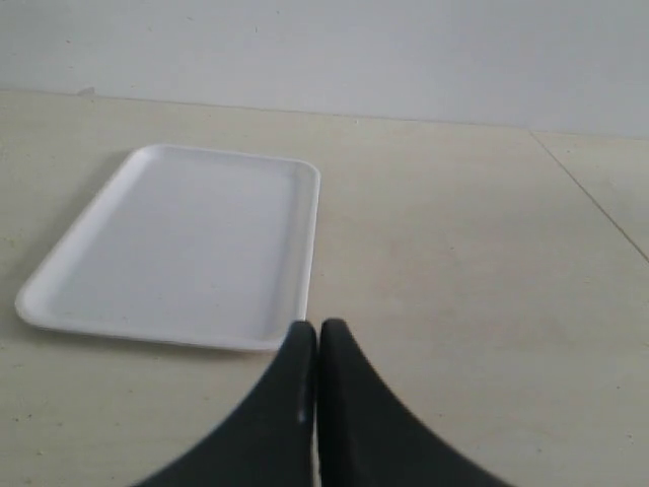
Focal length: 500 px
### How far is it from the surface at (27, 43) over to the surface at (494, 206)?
Just about 56.8 centimeters.

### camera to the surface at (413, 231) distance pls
47.1 centimeters or so.

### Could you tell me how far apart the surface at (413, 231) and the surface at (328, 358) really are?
Around 38.3 centimeters.

